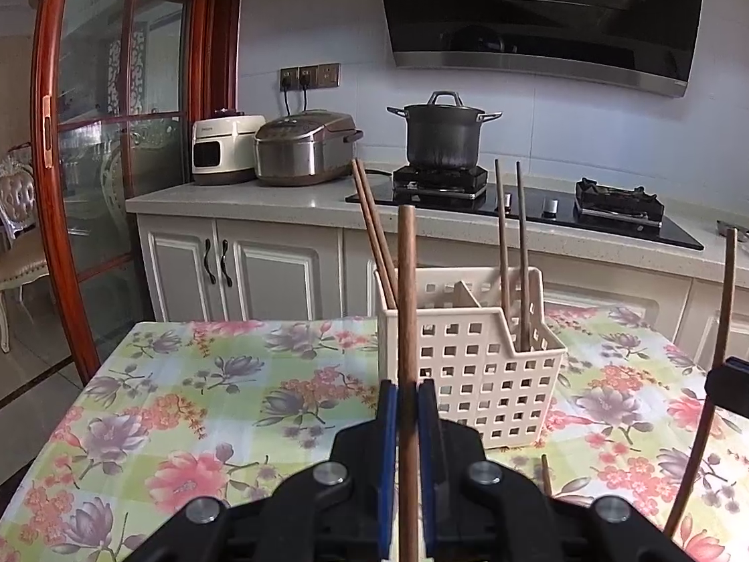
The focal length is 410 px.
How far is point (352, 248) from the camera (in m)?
0.893
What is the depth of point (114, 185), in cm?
116.4
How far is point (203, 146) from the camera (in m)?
1.151
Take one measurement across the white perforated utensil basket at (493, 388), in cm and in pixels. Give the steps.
Actual span ≈ 16.0 cm
Edges: (490, 268), (493, 448)
Span in the image = √((493 - 490)² + (448 - 268)²) = 180 px
